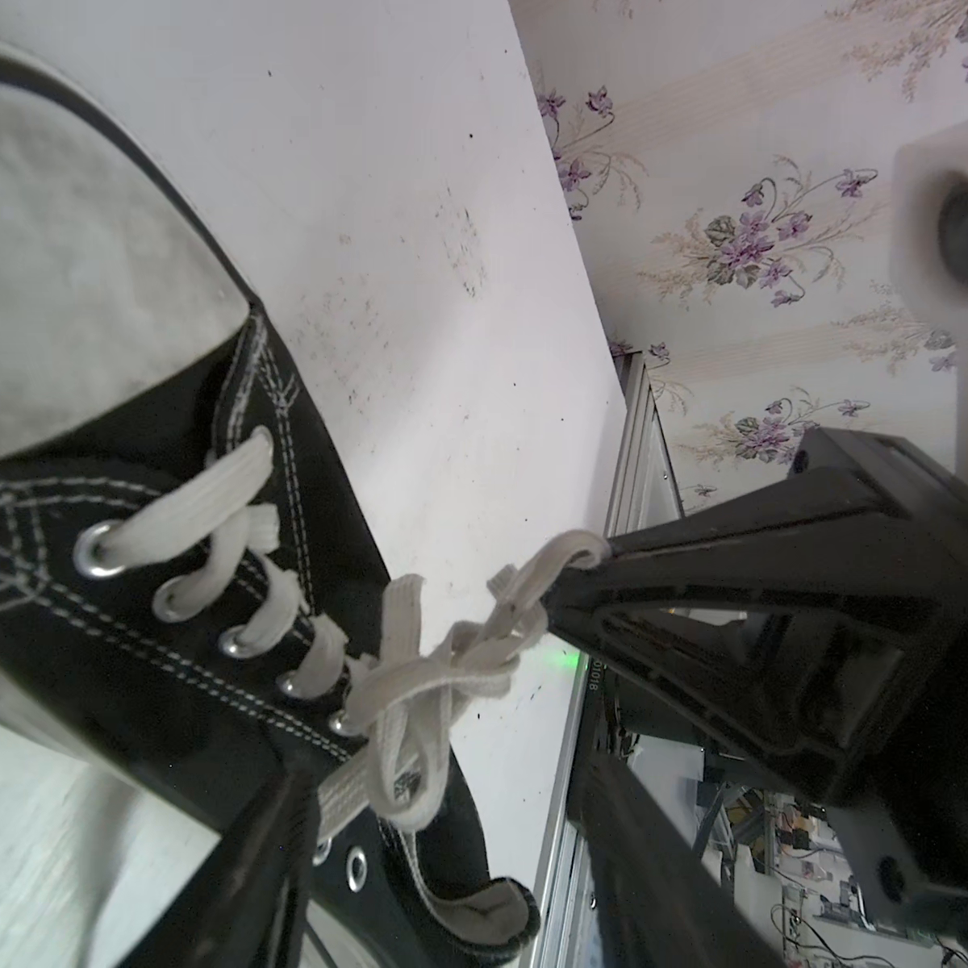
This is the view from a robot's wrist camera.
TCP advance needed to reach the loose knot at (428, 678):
19 mm
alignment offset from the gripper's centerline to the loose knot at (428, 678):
left by 6 mm and up by 4 mm
